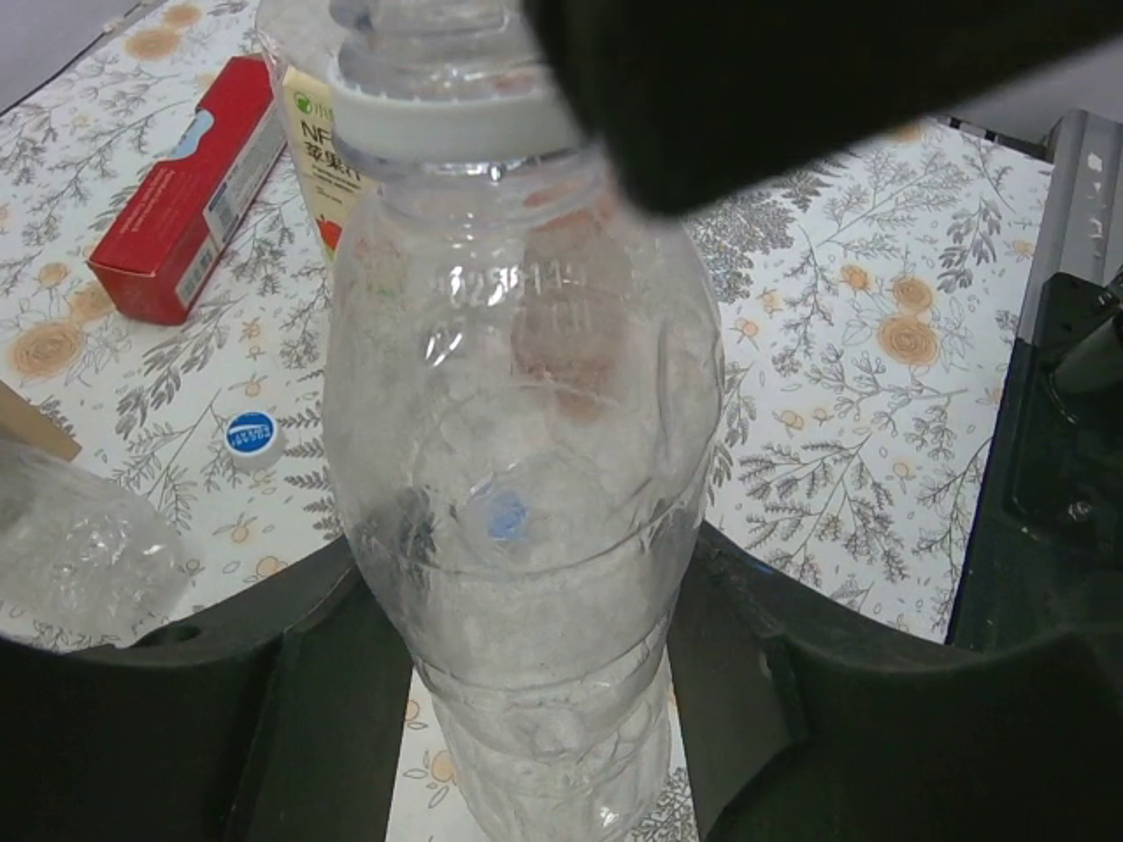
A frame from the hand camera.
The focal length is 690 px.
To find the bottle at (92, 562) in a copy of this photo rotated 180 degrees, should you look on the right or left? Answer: right
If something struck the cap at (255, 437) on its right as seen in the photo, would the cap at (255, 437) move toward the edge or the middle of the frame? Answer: the edge
